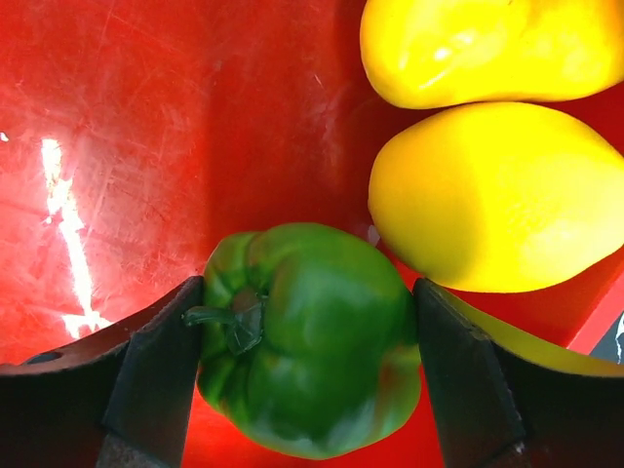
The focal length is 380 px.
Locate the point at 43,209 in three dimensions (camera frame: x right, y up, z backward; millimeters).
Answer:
(-105, 11, -145)

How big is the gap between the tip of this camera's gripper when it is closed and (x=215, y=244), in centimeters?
4.8

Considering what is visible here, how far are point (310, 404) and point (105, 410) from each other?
0.054m

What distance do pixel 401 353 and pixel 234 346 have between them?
53 millimetres

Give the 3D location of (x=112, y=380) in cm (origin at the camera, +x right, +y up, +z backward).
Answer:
(-4.1, -2.9, -7.6)

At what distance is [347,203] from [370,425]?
92 millimetres

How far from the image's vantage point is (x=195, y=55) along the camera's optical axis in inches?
5.43

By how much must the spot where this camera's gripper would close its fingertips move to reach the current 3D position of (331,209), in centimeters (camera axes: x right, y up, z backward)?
(0.9, 3.2, -2.2)

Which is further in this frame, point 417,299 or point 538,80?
point 417,299

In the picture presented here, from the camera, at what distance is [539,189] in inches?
4.39

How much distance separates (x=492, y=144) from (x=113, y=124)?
132mm

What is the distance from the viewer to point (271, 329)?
11.2 cm

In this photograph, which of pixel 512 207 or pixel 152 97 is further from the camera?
pixel 152 97

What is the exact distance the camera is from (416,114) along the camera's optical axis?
0.534 feet

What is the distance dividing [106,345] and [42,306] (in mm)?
103

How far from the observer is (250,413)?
0.370 ft

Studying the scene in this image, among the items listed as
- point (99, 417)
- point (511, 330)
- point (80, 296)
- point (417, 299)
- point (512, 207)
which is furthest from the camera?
point (80, 296)

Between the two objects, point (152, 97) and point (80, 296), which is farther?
point (80, 296)

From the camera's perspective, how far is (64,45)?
128 millimetres

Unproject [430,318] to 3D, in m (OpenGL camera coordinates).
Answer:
(0.037, -0.026, -0.124)

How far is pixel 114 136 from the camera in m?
0.142

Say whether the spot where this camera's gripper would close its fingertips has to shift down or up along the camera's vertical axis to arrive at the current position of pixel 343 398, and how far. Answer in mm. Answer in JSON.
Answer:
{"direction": "down", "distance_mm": 27}

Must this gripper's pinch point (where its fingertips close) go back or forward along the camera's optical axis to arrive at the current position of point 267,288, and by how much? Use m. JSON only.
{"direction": "back", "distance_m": 0.031}

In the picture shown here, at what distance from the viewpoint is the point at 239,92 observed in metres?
0.146

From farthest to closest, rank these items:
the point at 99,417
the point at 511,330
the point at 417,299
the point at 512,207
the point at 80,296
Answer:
1. the point at 80,296
2. the point at 417,299
3. the point at 512,207
4. the point at 511,330
5. the point at 99,417

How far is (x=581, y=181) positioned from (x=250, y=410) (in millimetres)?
119

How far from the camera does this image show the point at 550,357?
74 millimetres
